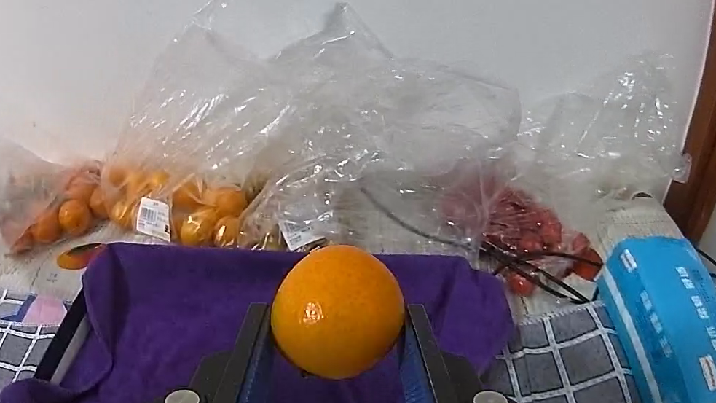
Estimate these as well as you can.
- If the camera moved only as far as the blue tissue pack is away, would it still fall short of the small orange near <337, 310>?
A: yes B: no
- B
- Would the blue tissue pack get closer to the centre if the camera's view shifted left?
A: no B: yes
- A
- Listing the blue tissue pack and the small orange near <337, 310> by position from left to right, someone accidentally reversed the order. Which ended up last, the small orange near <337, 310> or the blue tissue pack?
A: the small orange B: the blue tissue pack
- A
